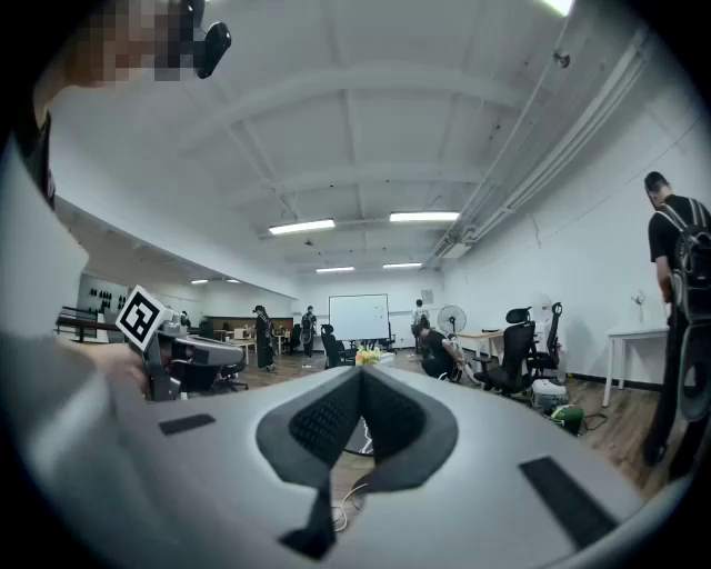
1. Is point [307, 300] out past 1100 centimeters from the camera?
No
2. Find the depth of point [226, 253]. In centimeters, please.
Point [226, 253] sits about 301.2 centimeters away.
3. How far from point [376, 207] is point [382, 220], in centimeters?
Just about 35.9 centimeters.
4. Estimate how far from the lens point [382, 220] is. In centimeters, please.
Looks like 383.8 centimeters.
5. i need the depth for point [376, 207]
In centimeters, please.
The depth is 365.2 centimeters.
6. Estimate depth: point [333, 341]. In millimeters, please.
2579 millimeters, roughly.
